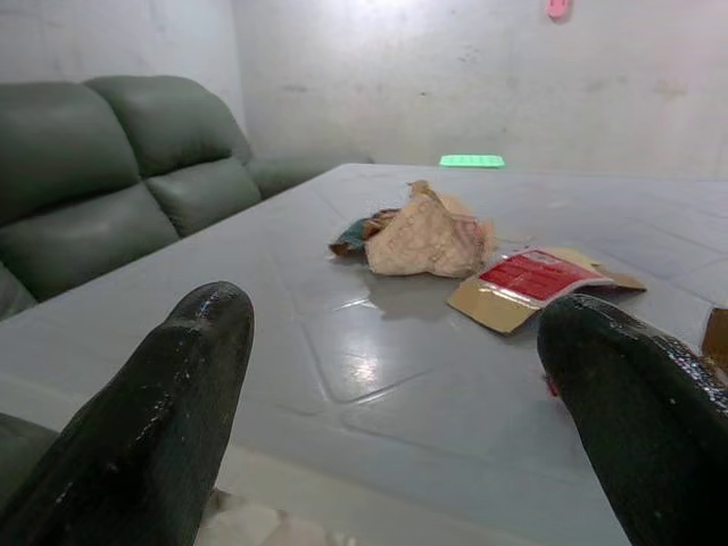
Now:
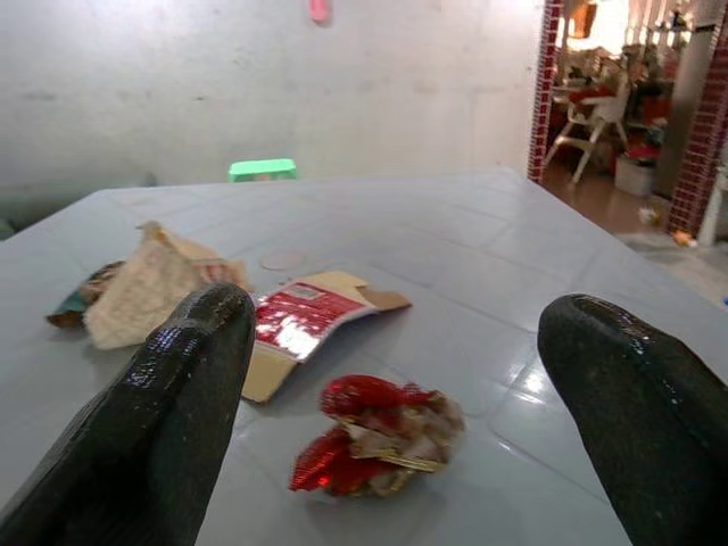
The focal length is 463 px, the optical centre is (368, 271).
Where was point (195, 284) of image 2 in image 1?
[450, 235]
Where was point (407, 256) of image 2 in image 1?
[642, 248]
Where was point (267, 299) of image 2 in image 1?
[508, 258]
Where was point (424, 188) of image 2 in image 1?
[659, 191]
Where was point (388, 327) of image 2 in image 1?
[622, 302]
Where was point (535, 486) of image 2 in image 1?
out of view
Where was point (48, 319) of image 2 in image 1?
[329, 246]
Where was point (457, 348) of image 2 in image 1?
[700, 333]
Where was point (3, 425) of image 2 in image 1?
[311, 309]
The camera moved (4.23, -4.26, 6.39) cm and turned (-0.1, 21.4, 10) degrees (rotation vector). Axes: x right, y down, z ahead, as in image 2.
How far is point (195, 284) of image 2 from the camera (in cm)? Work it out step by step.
Match in image 1: (450, 235)
Lens distortion: small
Without the rotation = (450, 235) rotated by (0.1, -21.4, -10) degrees = (268, 235)
Disparity in x = 268 - 195 = 73 px
Pixels from centre = 268 - 368 = -100 px
Depth = (focal length · move right - pixels from centre · move ahead) / disparity = (463 · 4.23 - (-100) · 6.39) / 73 = (1958.49 - (-639)) / 73 = 2597.49 / 73 = 35.6 cm
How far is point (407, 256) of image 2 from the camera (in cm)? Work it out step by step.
Match in image 1: (642, 248)
Lens distortion: small
Without the rotation = (642, 248) rotated by (0.1, -21.4, -10) degrees = (437, 223)
Disparity in y = 223 - 256 = -33 px
Pixels from centre = 223 - 271 = -48 px
Depth = (focal length · move down - pixels from centre · move ahead) / disparity = (463 · (-4.26) - (-48) · 6.39) / (-33) = (-1972.38 - (-306.72)) / (-33) = -1665.66 / (-33) = 50.5 cm
